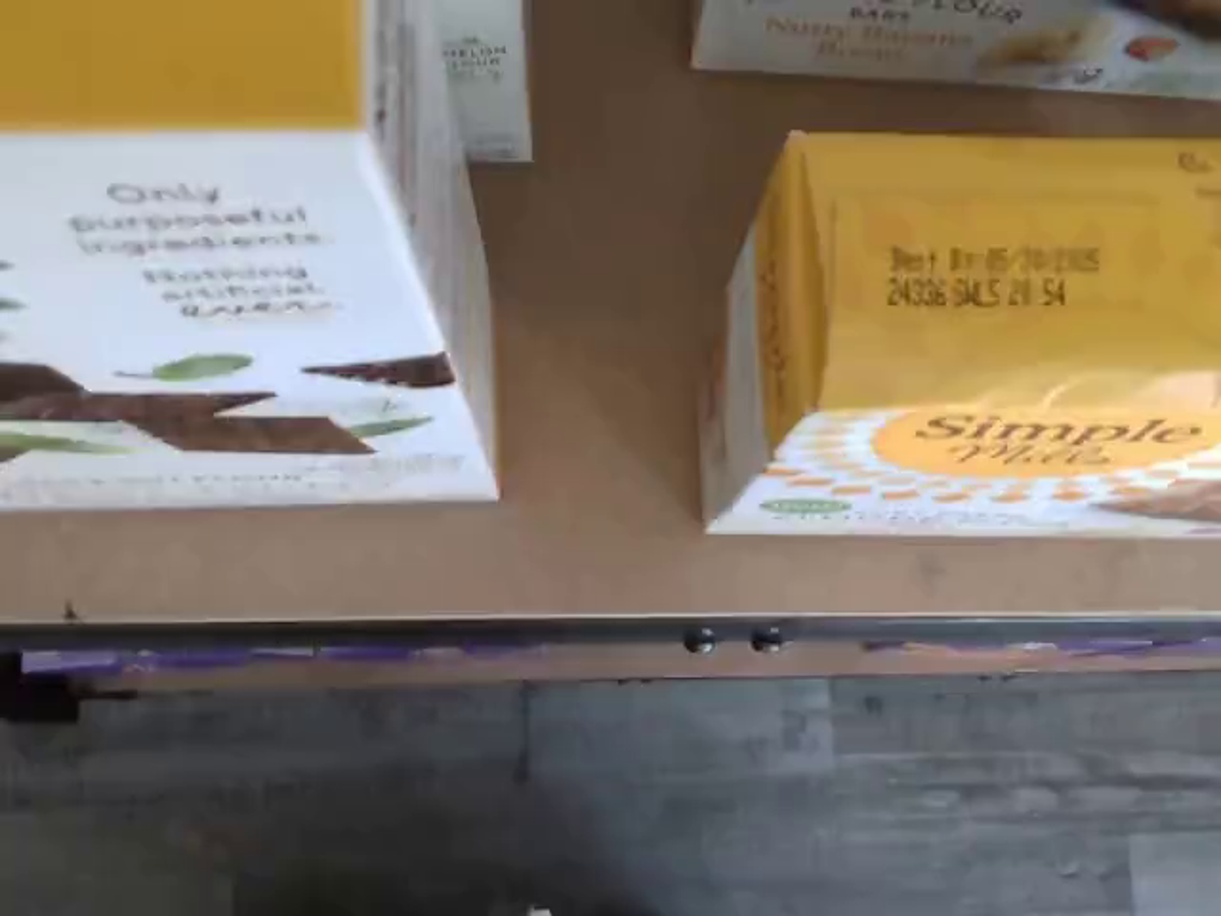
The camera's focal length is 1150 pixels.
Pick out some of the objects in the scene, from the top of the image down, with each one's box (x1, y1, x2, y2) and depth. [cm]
- yellow and white box: [0, 0, 498, 510], 13.1 cm
- yellow and white box: [702, 134, 1221, 536], 16.6 cm

